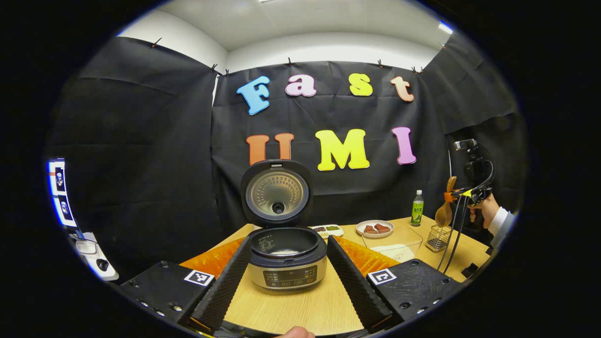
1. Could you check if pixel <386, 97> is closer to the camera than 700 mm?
no
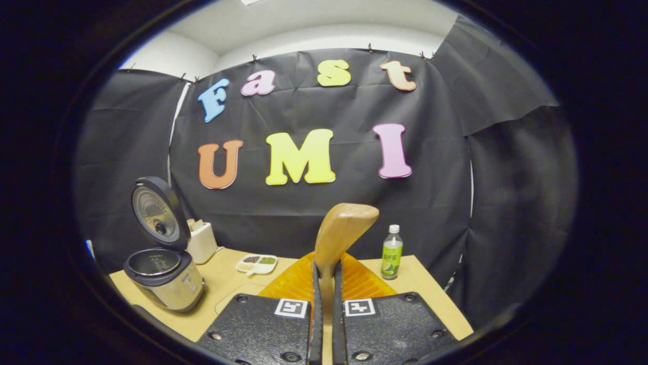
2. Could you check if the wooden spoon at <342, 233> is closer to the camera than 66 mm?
no
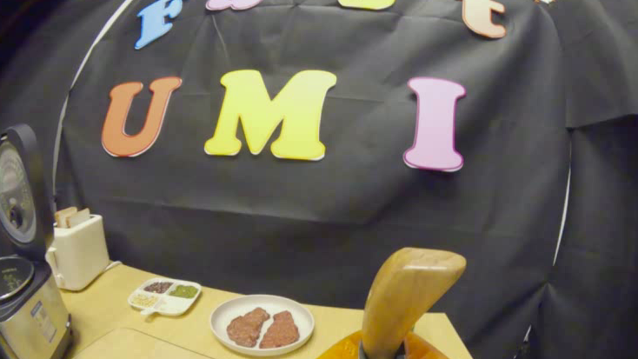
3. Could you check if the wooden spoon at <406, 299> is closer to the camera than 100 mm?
yes
